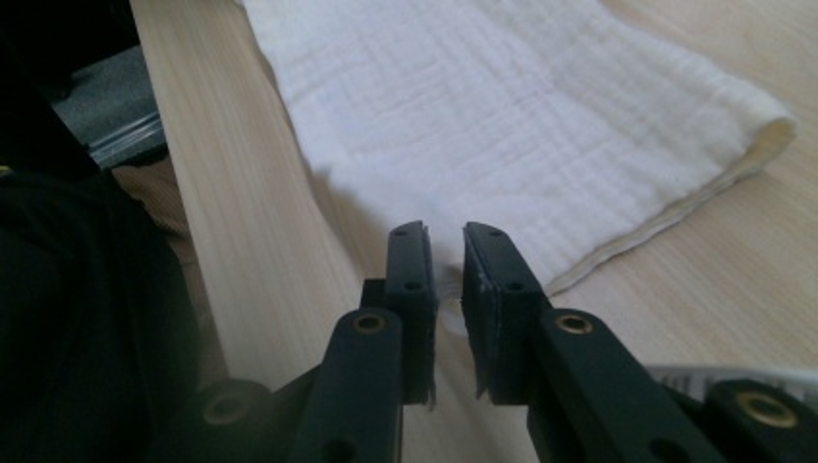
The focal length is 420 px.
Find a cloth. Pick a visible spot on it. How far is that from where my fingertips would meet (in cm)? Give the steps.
Where the fingertips would meet: at (441, 255), depth: about 11.2 cm
Cloth: at (521, 107), depth: about 17.7 cm
Forward = object depth - fingertip depth = 17.7 - 11.2 = 6.5 cm
Right of the fingertips: about 3.9 cm
Down from the fingertips: about -5.9 cm
Straight-line distance = sqrt(forward^2 + right^2 + down^2) = sqrt(6.5^2 + 3.9^2 + (-5.9)^2) = 9.6 cm
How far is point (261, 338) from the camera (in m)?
0.14
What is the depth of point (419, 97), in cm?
18.9
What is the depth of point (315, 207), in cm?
16.9
